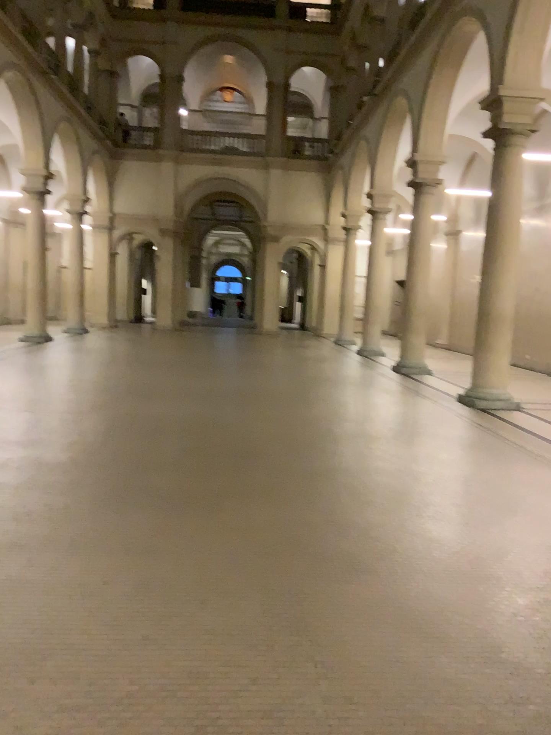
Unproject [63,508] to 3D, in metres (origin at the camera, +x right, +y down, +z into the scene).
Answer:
(-1.42, 1.00, 4.10)

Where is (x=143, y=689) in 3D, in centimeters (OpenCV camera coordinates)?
(-50, 126, 232)

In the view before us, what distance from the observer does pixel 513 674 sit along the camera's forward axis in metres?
2.53

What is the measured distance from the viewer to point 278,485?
483 centimetres

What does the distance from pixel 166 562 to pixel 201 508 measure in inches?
34.6

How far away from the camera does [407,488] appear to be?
16.0 feet

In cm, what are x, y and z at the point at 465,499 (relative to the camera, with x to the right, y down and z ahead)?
(146, 107, 467)

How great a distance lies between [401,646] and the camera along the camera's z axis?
2686mm

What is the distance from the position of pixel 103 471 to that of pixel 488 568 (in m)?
2.96

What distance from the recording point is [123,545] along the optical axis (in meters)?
3.57

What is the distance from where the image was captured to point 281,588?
124 inches

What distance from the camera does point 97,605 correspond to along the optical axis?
114 inches

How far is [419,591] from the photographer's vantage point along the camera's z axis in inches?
126

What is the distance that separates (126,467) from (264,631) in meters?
2.55

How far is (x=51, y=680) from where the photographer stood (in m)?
2.35

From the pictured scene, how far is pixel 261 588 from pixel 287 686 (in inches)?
30.3
